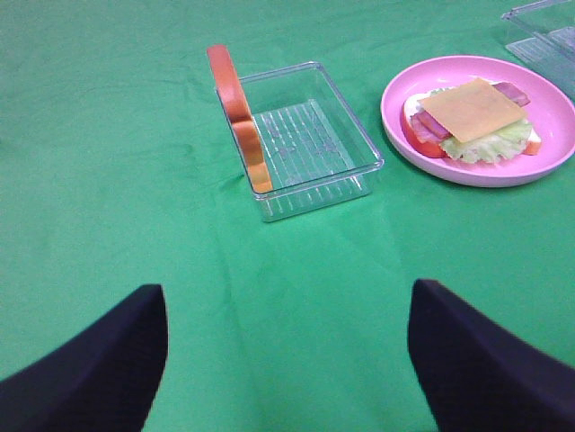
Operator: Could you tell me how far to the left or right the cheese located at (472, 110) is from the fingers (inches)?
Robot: 8.3 inches to the right.
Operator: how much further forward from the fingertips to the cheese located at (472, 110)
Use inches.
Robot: 15.2 inches.
